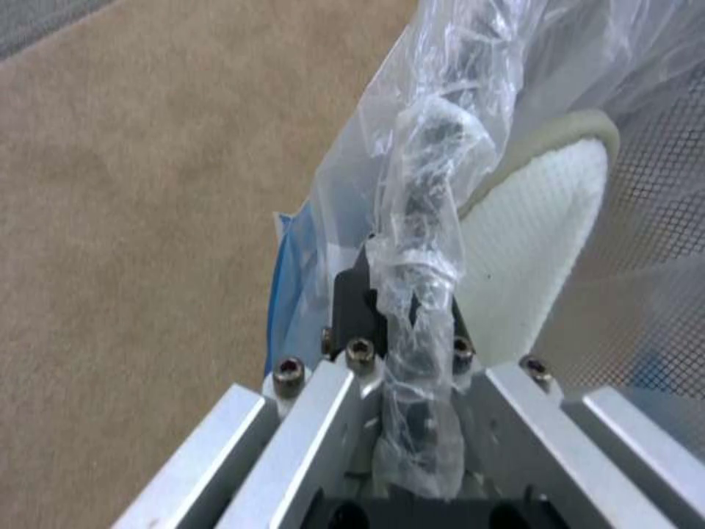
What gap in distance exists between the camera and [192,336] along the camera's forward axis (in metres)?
0.436

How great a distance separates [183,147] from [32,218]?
0.639 feet

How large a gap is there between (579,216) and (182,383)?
41.1 centimetres

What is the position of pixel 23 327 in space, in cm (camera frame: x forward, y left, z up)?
(38.2, 35.8, -4.8)

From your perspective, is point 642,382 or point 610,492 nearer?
point 610,492

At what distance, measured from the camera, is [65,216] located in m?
0.441

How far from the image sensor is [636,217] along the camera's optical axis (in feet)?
0.639

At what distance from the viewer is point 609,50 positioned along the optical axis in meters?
0.140

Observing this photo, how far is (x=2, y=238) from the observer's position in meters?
0.409

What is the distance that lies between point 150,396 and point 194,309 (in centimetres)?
9.0

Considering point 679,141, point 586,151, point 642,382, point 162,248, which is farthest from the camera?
point 162,248

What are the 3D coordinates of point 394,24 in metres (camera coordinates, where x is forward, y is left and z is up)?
(0.851, -0.101, 0.438)

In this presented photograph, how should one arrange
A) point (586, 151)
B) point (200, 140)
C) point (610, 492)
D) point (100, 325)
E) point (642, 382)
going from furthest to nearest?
point (200, 140), point (100, 325), point (642, 382), point (586, 151), point (610, 492)

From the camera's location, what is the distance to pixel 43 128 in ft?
1.557

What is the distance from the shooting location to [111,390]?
1.272 feet

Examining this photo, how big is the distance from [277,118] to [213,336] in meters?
0.314

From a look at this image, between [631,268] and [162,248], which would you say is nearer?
[631,268]

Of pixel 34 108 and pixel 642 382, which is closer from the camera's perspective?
pixel 642 382

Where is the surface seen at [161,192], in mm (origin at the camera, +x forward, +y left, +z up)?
(496, 267, 80)

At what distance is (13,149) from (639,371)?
669 millimetres

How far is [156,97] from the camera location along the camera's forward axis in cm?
55.3

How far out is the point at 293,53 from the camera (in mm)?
698

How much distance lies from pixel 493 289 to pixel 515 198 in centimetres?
3.1
